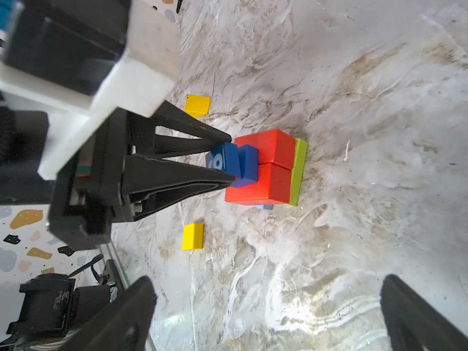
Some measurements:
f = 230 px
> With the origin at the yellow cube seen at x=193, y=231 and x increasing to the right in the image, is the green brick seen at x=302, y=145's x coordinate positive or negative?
Positive
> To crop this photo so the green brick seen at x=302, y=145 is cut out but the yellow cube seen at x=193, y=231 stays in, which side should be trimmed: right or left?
Right
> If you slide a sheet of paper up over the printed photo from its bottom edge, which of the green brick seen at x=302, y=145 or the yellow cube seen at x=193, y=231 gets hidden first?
The yellow cube
